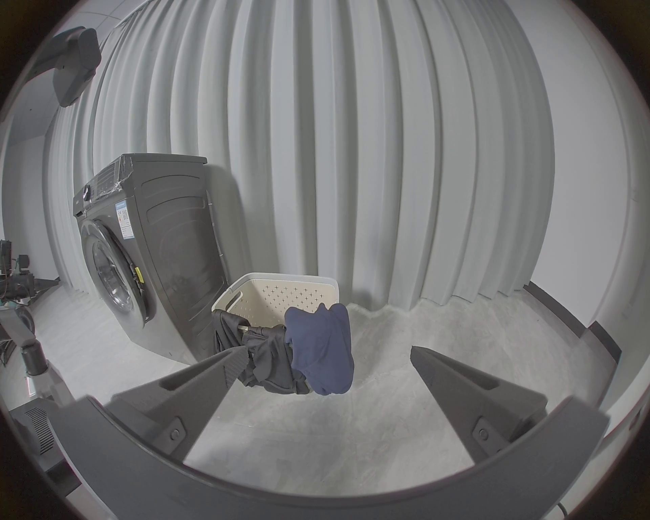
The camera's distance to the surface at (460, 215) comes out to 74.1 centimeters.
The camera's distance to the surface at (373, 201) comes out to 75.2 centimeters.
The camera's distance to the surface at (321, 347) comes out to 39.9 centimeters.
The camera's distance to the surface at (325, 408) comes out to 49.9 centimeters.
